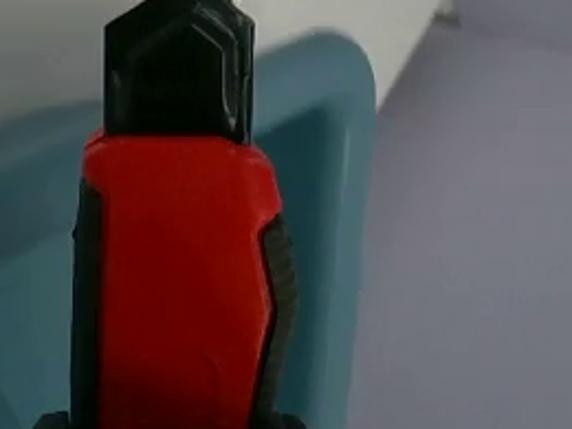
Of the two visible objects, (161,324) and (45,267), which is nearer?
(161,324)

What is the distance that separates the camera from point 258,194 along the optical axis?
12.2cm

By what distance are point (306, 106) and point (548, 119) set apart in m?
0.290

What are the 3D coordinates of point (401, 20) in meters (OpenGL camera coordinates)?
(0.059, 0.101, -0.481)

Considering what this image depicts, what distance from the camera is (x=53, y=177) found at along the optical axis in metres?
0.186

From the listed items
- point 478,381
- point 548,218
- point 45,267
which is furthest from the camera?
point 548,218

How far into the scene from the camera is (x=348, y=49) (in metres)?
0.259

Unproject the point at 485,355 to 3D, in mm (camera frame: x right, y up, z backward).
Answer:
(100, -72, -450)

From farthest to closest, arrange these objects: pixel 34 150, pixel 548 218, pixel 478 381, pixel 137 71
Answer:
pixel 548 218 > pixel 478 381 > pixel 34 150 > pixel 137 71

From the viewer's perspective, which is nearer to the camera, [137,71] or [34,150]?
[137,71]

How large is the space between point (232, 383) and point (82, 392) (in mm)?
22

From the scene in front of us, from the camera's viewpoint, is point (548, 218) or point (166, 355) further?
point (548, 218)

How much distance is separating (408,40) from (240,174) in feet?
1.275

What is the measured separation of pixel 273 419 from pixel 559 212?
1.226ft

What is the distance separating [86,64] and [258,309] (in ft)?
0.664

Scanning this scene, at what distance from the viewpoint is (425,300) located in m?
0.475

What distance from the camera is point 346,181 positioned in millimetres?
281

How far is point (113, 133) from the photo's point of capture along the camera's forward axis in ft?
0.396

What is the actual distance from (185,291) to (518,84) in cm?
43.4

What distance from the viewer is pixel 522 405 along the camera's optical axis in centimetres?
43.3

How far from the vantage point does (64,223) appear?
0.192 m

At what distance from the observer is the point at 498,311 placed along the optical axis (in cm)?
46.0

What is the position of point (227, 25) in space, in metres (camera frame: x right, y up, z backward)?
(-0.008, 0.025, -0.119)
